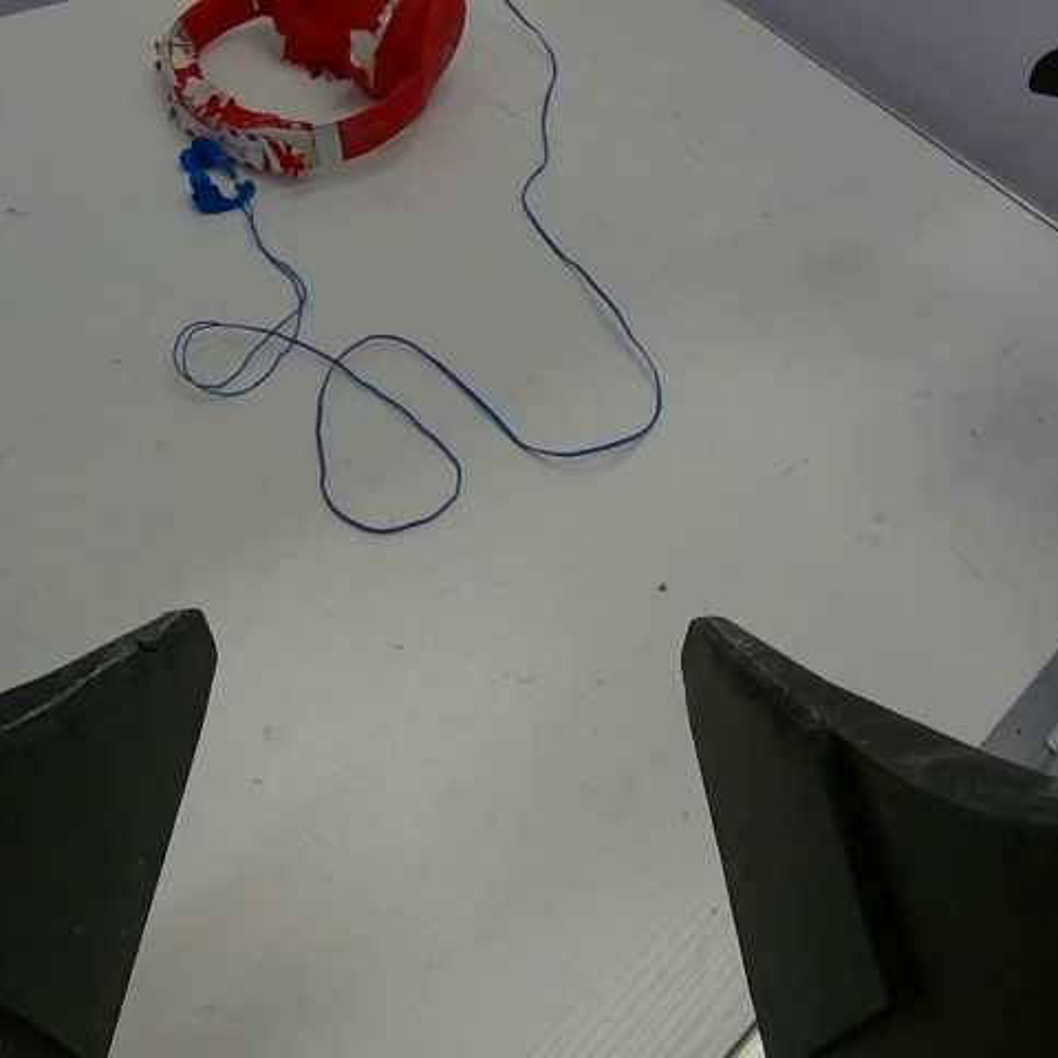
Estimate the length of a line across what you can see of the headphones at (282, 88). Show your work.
True span ≈ 15.5 cm
Edges: (170, 88), (433, 88)
Apparent span = 433 - 170 = 263 px
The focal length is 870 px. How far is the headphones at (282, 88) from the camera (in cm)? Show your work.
Depth = focal length * true span / apparent span = 870 * 15.5 / 263 = 51.3 cm
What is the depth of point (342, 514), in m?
0.406
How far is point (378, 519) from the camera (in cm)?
40.8
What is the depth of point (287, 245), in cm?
48.9
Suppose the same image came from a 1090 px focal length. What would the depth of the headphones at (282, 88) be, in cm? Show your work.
Depth = focal length * true span / apparent span = 1090 * 15.5 / 263 = 64.2 cm
